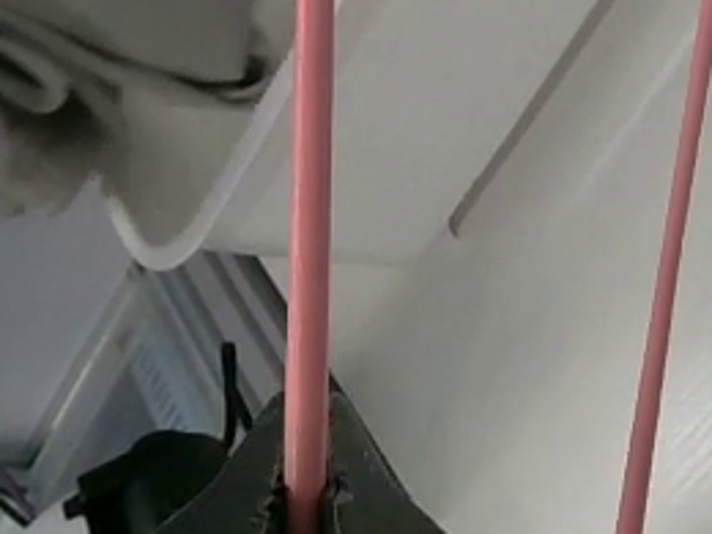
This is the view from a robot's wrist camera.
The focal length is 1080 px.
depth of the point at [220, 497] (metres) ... 0.10
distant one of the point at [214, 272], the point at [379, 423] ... point at [214, 272]
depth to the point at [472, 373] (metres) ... 0.54
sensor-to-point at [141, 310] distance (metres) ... 0.78
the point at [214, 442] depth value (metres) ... 0.53
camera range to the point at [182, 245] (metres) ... 0.45
